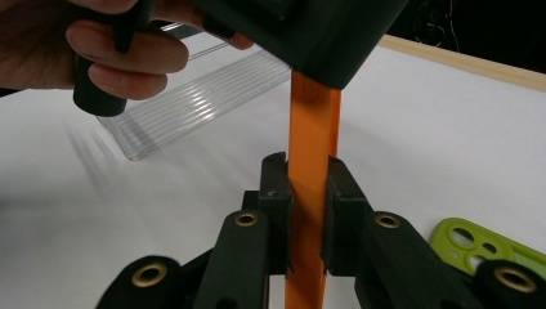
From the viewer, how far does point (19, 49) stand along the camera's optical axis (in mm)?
117

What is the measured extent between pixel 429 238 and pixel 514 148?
0.131 meters

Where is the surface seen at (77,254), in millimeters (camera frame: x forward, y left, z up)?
(199, 140, -72)

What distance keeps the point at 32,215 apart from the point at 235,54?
1.029 feet

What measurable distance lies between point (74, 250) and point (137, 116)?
0.548 feet

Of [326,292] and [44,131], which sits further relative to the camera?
[44,131]

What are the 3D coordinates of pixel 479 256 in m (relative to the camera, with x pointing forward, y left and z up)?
(0.164, -0.122, -0.061)

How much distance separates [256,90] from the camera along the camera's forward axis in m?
0.342

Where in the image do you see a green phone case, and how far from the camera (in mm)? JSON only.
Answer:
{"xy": [493, 247], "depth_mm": 167}

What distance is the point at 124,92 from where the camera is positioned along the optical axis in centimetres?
12.8

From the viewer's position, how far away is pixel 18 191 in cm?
25.2

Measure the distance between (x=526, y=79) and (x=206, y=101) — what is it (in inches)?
16.00

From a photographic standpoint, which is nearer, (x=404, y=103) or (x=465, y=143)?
(x=465, y=143)

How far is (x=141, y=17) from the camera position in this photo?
4.33 inches

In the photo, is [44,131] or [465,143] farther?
[44,131]

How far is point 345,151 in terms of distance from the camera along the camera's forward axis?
254 mm

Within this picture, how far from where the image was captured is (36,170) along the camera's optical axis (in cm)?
27.1

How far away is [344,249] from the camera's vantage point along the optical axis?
0.247 ft
